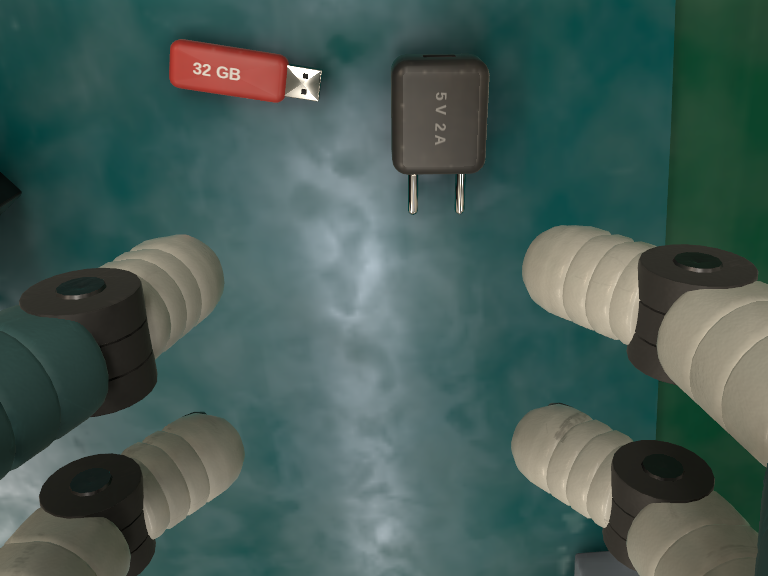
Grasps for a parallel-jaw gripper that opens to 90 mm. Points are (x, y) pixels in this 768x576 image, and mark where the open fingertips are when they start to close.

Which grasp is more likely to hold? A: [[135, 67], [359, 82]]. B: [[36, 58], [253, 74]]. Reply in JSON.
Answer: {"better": "A", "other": "finger_hits_object"}

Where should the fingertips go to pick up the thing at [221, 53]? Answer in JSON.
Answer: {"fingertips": [[244, 124], [251, 17]]}

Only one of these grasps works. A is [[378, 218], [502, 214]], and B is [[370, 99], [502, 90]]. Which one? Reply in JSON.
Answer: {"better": "B", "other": "misses"}

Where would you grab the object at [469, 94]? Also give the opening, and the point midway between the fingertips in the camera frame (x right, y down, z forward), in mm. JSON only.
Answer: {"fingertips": [[362, 111], [509, 109]], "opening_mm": 58, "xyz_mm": [21, -70, 288]}

